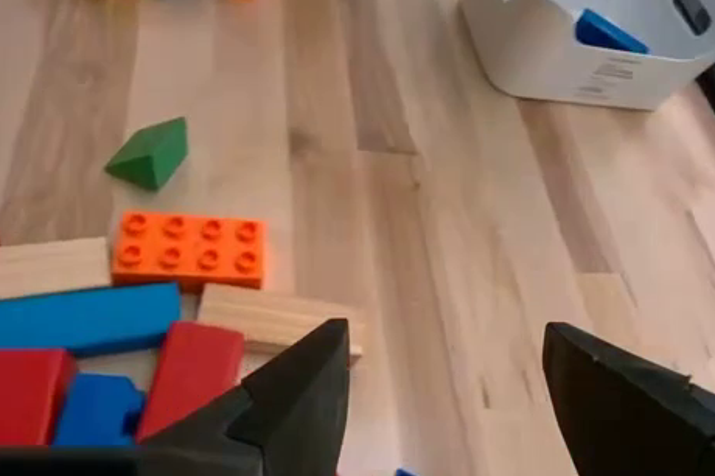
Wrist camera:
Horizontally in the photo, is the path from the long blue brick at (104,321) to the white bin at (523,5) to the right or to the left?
Right
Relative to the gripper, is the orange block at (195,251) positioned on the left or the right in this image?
Left
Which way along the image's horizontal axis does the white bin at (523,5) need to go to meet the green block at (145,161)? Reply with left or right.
Left
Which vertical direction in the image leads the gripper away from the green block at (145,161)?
Down
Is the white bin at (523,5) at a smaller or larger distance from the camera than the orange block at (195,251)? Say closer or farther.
Farther
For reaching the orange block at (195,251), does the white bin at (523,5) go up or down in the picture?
Down
